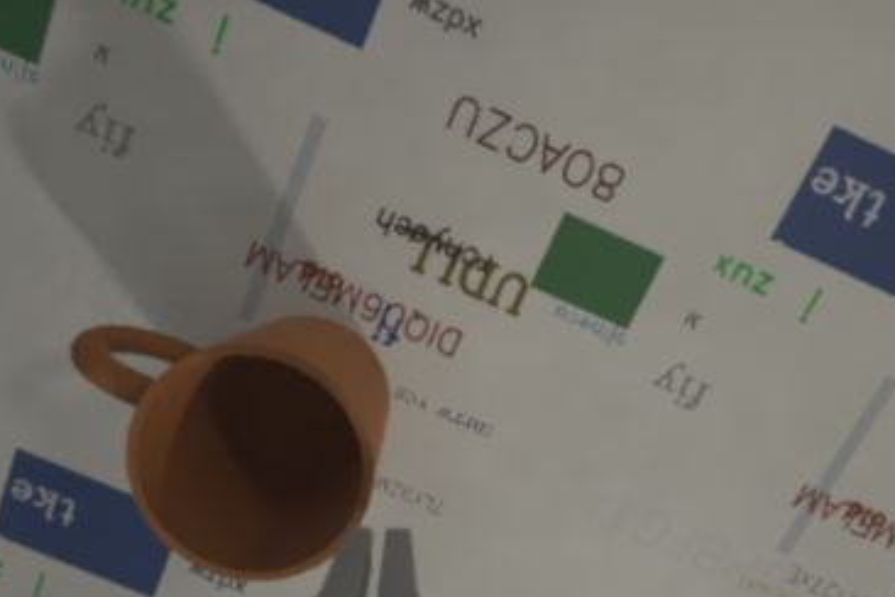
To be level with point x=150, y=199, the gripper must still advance 8 cm.
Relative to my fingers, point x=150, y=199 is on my left.
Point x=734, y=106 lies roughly 20 cm from the fingertips.
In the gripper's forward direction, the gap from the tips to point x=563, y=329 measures 8 cm.
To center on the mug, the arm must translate left.
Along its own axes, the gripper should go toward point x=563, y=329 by 7 cm to the right and 5 cm up.
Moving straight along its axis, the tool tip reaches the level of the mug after 8 cm.
